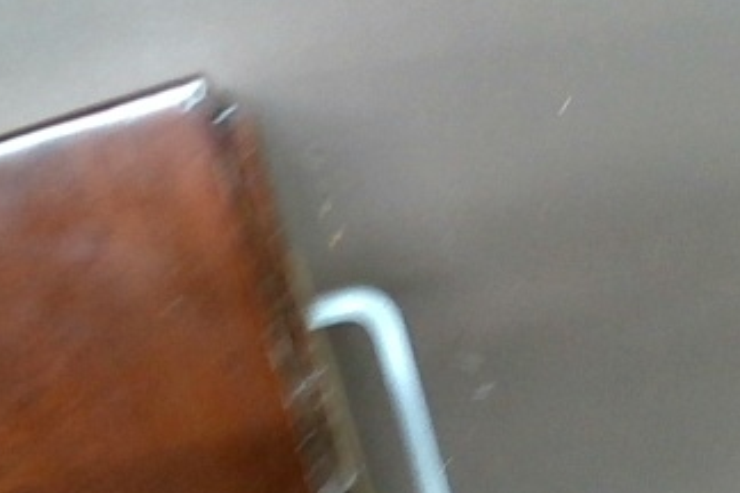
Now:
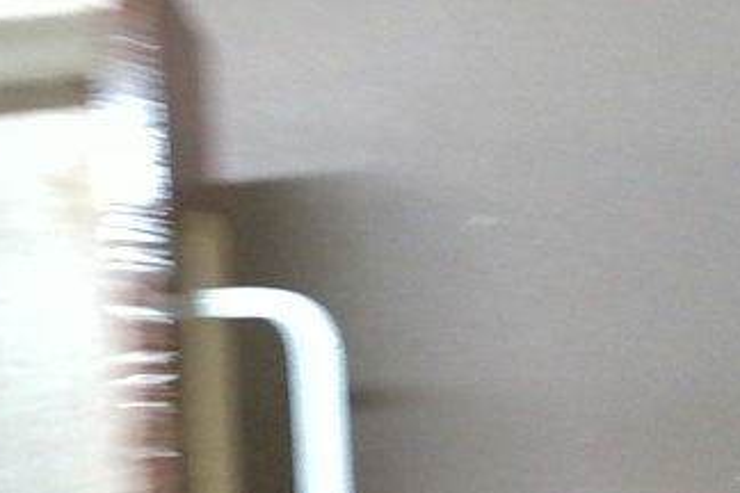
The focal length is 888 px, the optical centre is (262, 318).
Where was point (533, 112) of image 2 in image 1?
[590, 9]
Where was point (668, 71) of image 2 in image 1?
out of view
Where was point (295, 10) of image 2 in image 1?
out of view
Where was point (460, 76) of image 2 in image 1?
out of view
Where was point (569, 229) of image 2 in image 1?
[628, 93]
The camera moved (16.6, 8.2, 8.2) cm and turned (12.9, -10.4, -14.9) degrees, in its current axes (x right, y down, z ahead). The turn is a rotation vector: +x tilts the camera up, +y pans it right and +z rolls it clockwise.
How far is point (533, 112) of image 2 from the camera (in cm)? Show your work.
In image 1: (590, 9)
Lens distortion: small
Without the rotation = (590, 9) rotated by (-12.9, 10.4, 14.9) degrees = (817, 319)
Shift in x = 817 - 533 = 284 px
Pixels from centre = 817 - 262 = 555 px
Depth = (focal length * move right - pixels from centre * move ahead) / shift = (888 * 16.6 - 555 * 8.2) / 284 = (14740.8 - 4551) / 284 = 10189.8 / 284 = 35.9 cm
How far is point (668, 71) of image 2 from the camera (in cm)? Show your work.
In image 1: out of view, so can't triangulate
Estimated depth ~ 34.5 cm
